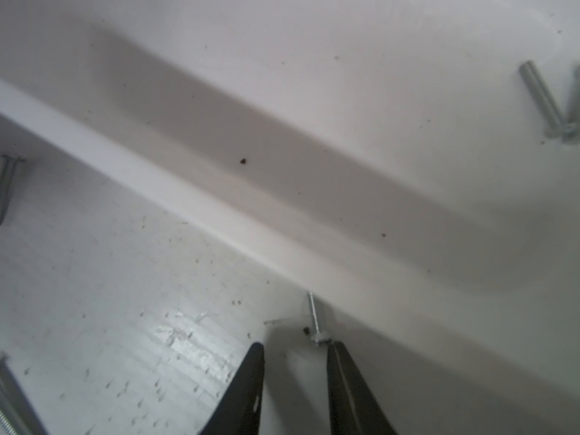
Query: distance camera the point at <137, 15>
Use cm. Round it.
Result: Approx. 12 centimetres.
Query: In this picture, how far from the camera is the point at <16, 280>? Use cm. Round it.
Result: Approx. 11 centimetres.
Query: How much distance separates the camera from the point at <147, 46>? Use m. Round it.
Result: Approx. 0.12 metres.
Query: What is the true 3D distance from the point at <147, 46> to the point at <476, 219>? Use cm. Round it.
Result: Approx. 17 centimetres.
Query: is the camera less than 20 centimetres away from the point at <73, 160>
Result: Yes.
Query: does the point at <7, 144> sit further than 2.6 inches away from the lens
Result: Yes.
